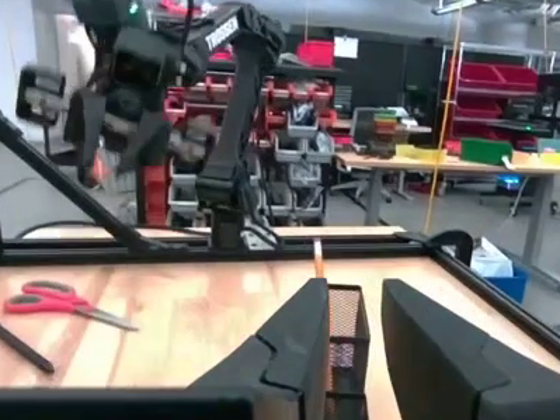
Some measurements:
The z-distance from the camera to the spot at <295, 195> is 2.35 meters.
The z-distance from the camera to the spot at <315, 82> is 2.20 meters.
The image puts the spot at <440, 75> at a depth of 4.32 meters.
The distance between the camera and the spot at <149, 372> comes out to 0.46 meters.
